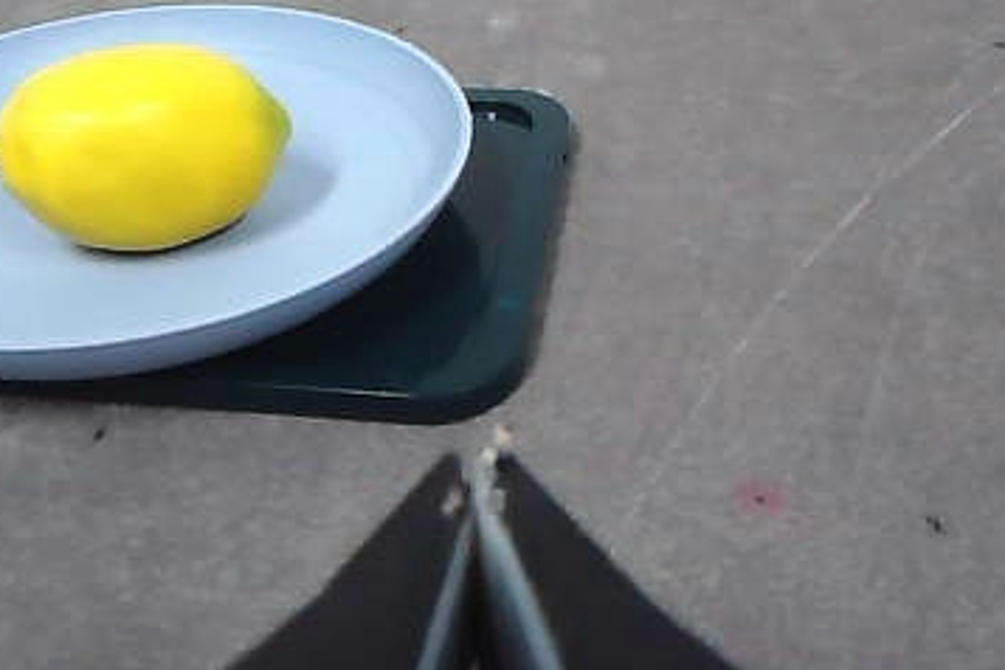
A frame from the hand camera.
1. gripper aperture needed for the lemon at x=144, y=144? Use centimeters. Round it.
6
